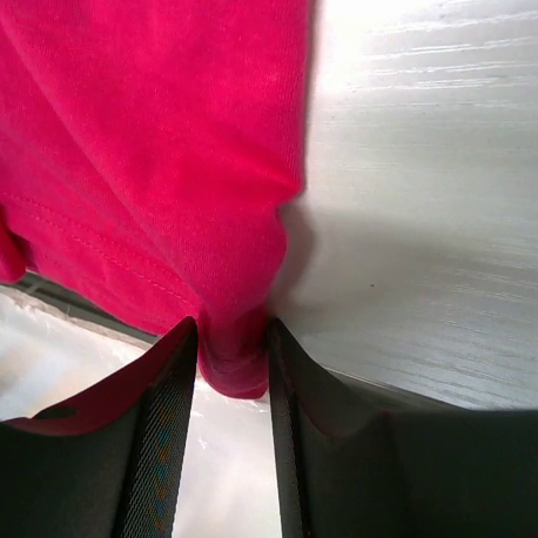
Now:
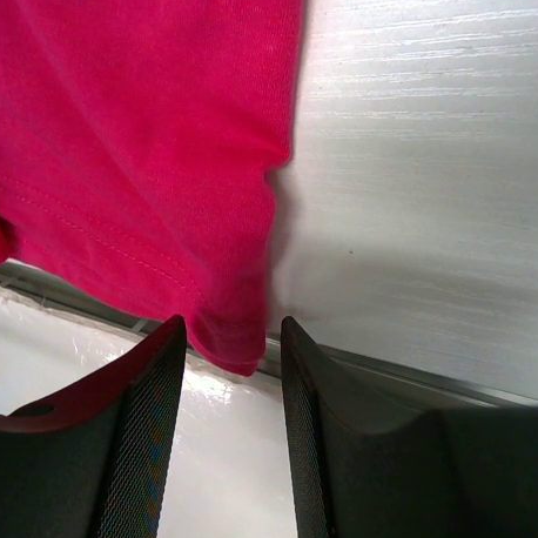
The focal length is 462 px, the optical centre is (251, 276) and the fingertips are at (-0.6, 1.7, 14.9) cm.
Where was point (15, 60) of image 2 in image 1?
[14, 87]
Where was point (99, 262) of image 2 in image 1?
[115, 282]
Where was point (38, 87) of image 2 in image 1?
[37, 114]
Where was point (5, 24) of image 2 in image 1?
[0, 50]
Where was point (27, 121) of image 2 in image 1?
[31, 146]
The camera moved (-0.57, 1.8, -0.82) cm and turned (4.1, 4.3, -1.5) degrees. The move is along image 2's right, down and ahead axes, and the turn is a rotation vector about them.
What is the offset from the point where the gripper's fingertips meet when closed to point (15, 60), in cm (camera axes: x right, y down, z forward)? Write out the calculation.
In image 1: (14, 87)
Lens distortion: small
Without the rotation = (14, 87) rotated by (-4.1, -4.3, 1.5) degrees = (-20, 111)
Parallax in y = 111 - 60 = 51 px
Pixels from centre = 111 - 276 = -165 px
Depth = (focal length · move down - pixels from centre · move ahead) / parallax = (462 · 1.8 - (-165) · (-0.82)) / 51 = (831.6 - 135.3) / 51 = 696.3 / 51 = 13.7 cm
Right of the camera = (x - centre x) · depth / focal length = (15 - 251) · 13.7 / 462 = -7.0 cm
Down from the camera = (y - centre y) · depth / focal length = (60 - 276) · 13.7 / 462 = -6.4 cm
From the fingertips = (right, down, depth) - fingertips = (-7.0, -6.4, 13.7) - (-0.6, 1.7, 14.9) = (-6.4, -8.1, -1.2) cm
Between the fingers? no
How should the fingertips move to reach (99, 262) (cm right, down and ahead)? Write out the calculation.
In image 1: (115, 282)
Lens distortion: small
Without the rotation = (115, 282) rotated by (-4.1, -4.3, 1.5) degrees = (75, 312)
Parallax in y = 312 - 262 = 50 px
Pixels from centre = 312 - 276 = 36 px
Depth = (focal length · move down - pixels from centre · move ahead) / parallax = (462 · 1.8 - 36 · (-0.82)) / 50 = (831.6 - (-29.52)) / 50 = 861.12 / 50 = 17.2 cm
Right of the camera = (x - centre x) · depth / focal length = (99 - 251) · 17.2 / 462 = -5.7 cm
Down from the camera = (y - centre y) · depth / focal length = (262 - 276) · 17.2 / 462 = -0.5 cm
From the fingertips = (right, down, depth) - fingertips = (-5.7, -0.5, 17.2) - (-0.6, 1.7, 14.9) = (-5.1, -2.2, 2.3) cm
Between the fingers? no
